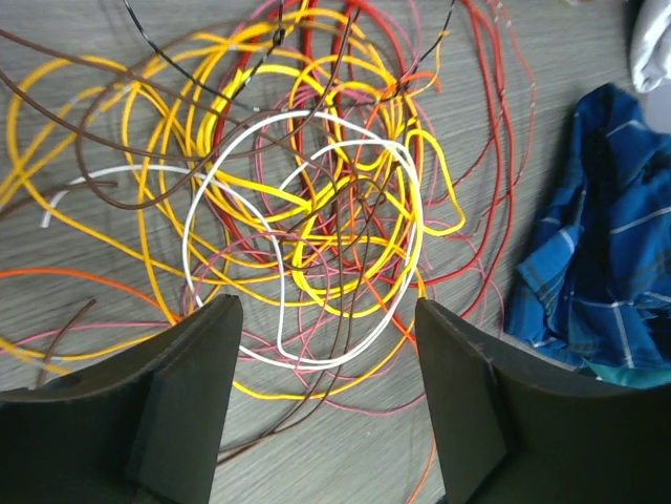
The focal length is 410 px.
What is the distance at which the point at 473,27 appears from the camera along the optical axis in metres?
0.28

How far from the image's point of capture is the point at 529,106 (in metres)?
0.33

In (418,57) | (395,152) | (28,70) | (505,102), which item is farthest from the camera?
(505,102)

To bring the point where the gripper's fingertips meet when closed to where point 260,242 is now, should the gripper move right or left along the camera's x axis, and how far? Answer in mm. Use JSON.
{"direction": "left", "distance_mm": 35}

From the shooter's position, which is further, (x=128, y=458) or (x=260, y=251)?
(x=260, y=251)

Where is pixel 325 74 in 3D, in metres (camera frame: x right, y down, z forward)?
(-0.005, -0.090, 0.205)

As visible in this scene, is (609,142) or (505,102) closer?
(505,102)

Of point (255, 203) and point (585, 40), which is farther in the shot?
point (585, 40)

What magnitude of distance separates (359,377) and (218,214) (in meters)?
0.14

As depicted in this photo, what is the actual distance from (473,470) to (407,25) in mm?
241

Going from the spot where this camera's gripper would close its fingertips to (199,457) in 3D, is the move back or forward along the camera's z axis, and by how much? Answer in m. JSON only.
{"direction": "back", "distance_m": 0.048}

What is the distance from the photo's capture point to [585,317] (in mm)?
376

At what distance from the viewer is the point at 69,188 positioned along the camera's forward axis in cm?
15.6

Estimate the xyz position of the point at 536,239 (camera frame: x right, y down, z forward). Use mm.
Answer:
(169, -12, 346)

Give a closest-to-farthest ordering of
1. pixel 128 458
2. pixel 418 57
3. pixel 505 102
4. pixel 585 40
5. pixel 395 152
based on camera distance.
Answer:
pixel 128 458
pixel 395 152
pixel 418 57
pixel 505 102
pixel 585 40

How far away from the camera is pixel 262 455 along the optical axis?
0.23 m

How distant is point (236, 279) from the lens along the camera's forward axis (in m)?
0.20

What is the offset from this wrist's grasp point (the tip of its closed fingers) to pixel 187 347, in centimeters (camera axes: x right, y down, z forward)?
(-3.1, 0.3, -5.5)

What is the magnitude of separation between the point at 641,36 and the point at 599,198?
194mm

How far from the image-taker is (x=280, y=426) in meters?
0.23

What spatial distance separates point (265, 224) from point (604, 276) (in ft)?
1.04

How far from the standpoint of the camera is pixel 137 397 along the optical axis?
0.07 m

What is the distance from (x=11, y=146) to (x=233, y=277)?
0.10 meters

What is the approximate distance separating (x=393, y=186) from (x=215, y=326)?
6.51 inches

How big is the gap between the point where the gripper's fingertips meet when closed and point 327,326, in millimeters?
95

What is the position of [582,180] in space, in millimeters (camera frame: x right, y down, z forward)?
(208, -63, 346)

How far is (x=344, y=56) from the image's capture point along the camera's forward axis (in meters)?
0.22
